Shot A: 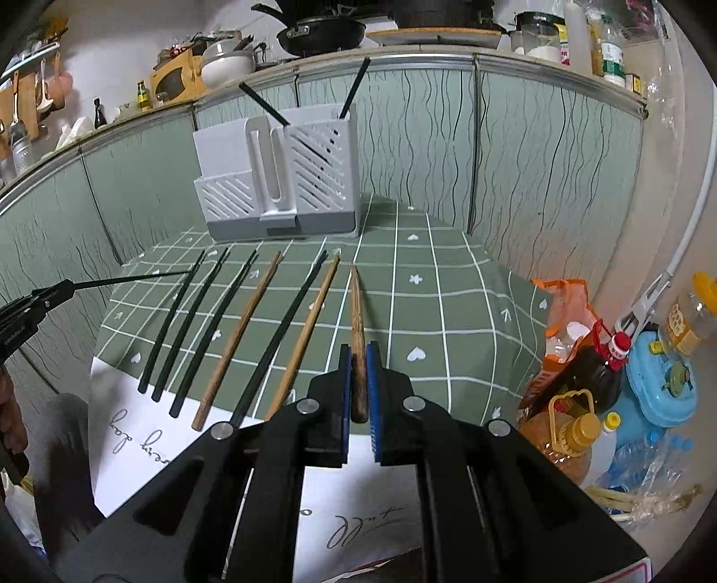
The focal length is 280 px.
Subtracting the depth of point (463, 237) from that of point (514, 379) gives -13cm.
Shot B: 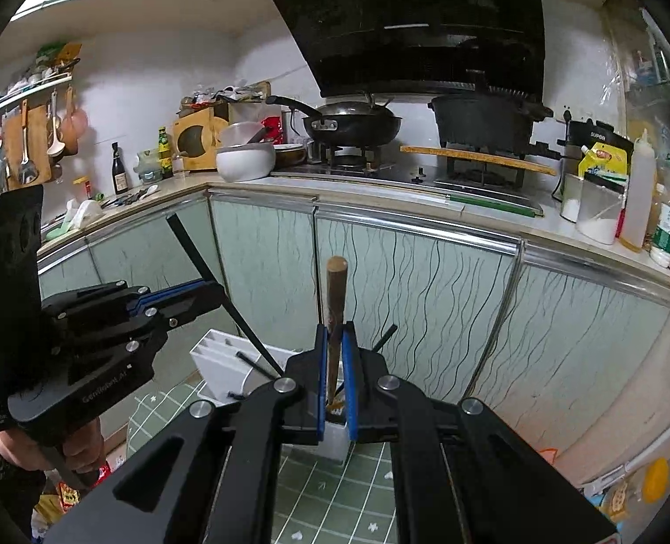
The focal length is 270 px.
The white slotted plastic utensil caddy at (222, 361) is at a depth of 33cm.
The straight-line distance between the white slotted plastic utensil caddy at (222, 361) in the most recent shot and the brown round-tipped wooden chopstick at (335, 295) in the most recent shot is 30cm.
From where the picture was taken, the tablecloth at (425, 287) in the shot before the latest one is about 28cm away.
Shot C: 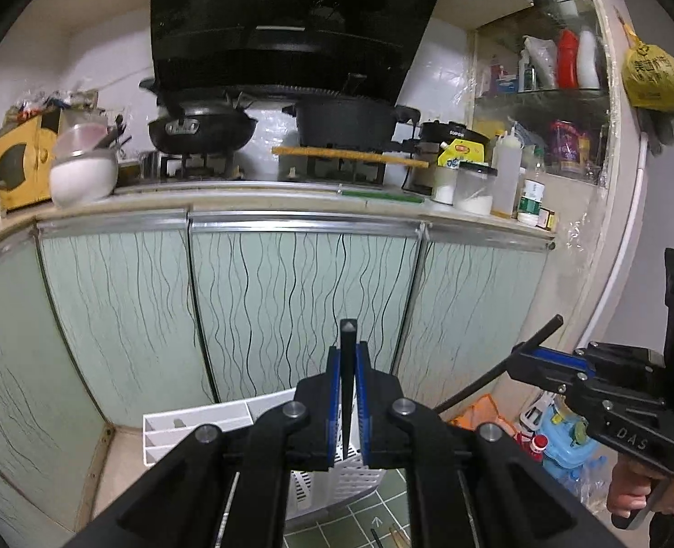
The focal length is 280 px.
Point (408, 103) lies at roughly 94cm from the camera.
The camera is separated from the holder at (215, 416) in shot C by 21cm.
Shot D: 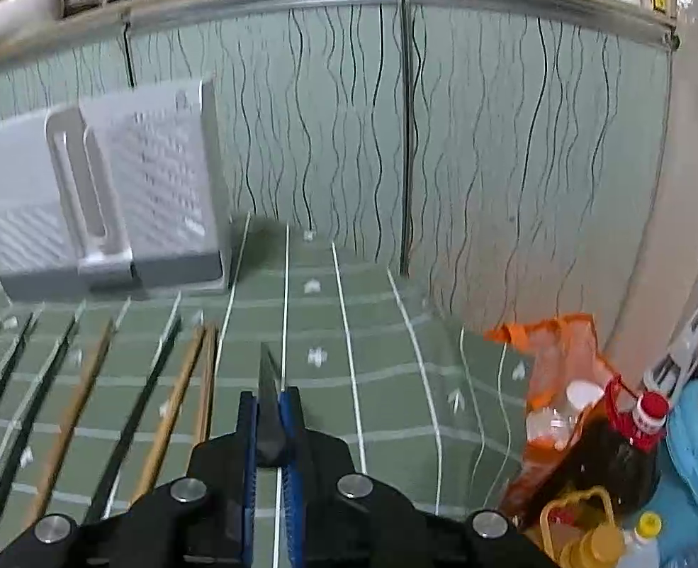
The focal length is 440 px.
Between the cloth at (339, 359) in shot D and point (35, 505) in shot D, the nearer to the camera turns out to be point (35, 505) in shot D.
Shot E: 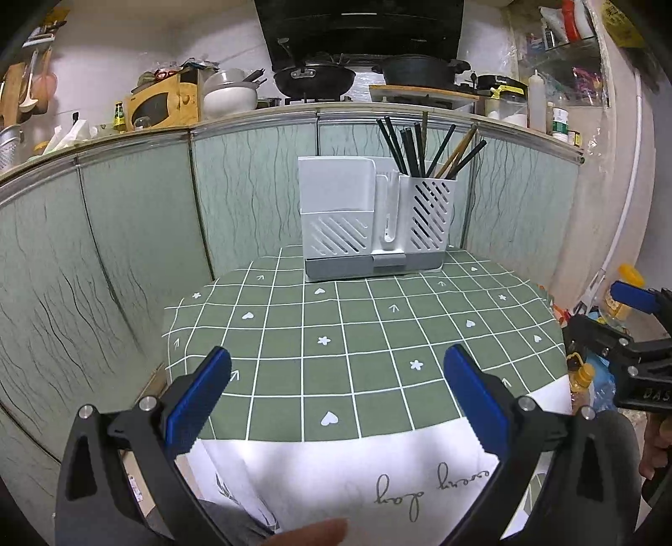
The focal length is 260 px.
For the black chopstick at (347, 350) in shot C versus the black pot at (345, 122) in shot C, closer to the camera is the black chopstick.
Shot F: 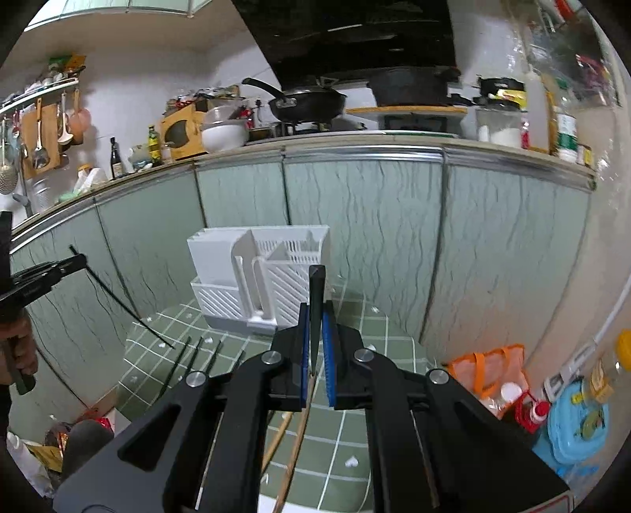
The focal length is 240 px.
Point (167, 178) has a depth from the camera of 78cm.
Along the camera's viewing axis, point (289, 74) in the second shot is 106cm out.
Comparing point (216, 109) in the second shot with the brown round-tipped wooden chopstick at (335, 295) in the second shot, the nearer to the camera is the brown round-tipped wooden chopstick at (335, 295) in the second shot.
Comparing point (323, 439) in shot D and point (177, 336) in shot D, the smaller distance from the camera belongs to point (323, 439) in shot D.
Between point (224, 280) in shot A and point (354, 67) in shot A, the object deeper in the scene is point (354, 67) in shot A.
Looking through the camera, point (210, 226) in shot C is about 46cm away.
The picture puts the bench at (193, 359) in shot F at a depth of 36cm.
